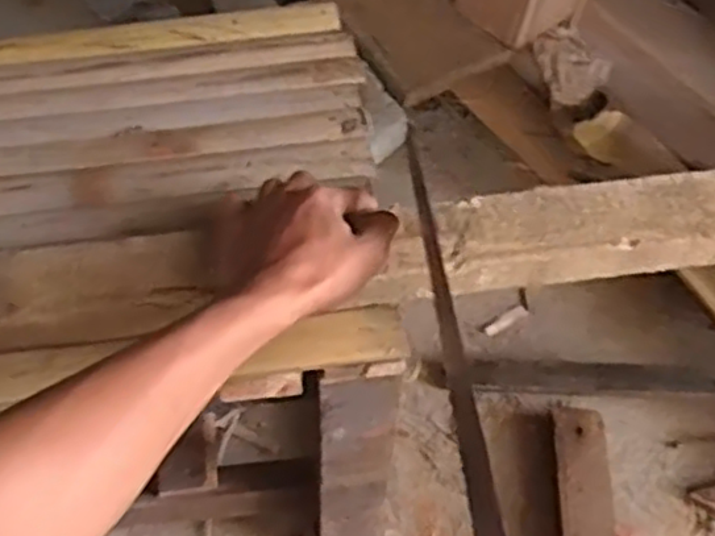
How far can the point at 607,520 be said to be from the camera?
2.859 ft

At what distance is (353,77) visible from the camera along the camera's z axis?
0.726 meters

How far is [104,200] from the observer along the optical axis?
0.643m

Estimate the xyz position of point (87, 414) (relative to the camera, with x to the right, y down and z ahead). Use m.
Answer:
(-0.126, 0.068, 0.381)

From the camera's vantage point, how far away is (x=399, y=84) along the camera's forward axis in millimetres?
1197

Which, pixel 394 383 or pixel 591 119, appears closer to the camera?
pixel 394 383

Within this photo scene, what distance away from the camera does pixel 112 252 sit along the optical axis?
55.5cm

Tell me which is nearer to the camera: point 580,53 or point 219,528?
point 219,528

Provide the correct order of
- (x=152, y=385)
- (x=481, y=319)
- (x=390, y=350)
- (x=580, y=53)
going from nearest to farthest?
(x=152, y=385), (x=390, y=350), (x=481, y=319), (x=580, y=53)

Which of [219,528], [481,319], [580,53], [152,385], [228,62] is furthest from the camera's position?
[580,53]

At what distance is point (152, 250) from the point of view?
1.828ft

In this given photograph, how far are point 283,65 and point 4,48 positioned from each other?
0.802ft

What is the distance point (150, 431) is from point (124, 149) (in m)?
0.330

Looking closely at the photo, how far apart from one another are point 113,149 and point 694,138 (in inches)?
31.86

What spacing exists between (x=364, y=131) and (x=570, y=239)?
0.648 feet

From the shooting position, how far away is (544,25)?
1.240 m

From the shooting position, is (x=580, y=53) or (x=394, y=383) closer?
(x=394, y=383)

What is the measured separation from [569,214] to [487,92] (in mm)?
665

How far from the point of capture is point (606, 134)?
115.7cm

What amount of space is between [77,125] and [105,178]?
2.75 inches

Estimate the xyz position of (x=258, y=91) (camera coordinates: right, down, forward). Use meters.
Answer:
(-0.086, -0.149, 0.714)

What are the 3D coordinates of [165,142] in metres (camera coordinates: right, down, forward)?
(-0.158, -0.102, 0.680)

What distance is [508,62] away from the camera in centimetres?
124.2
